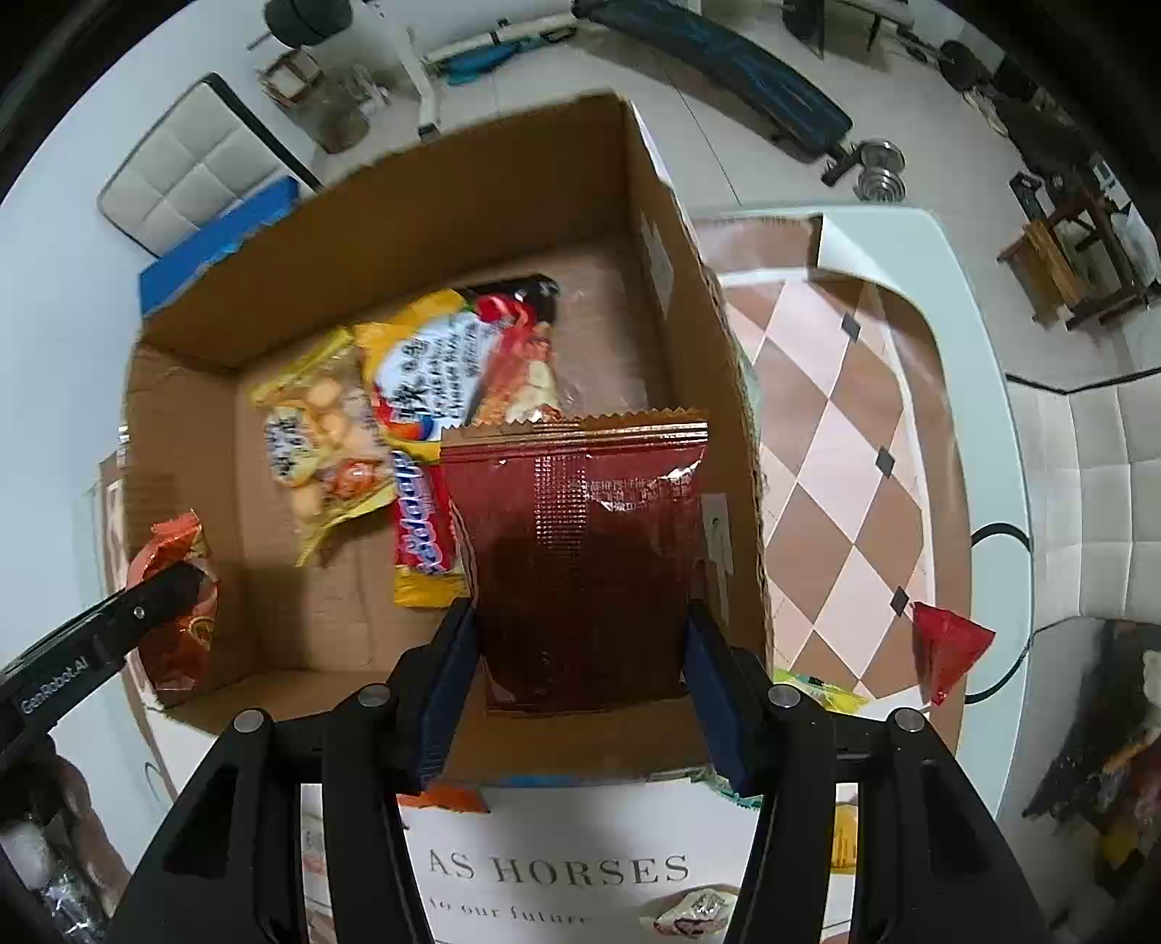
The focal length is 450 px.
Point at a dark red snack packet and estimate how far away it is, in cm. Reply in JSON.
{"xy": [580, 560], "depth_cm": 10.0}
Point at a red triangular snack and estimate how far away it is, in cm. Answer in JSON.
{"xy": [942, 647], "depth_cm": 19.1}
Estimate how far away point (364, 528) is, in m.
0.260
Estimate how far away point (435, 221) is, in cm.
19.9
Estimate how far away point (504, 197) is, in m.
0.193
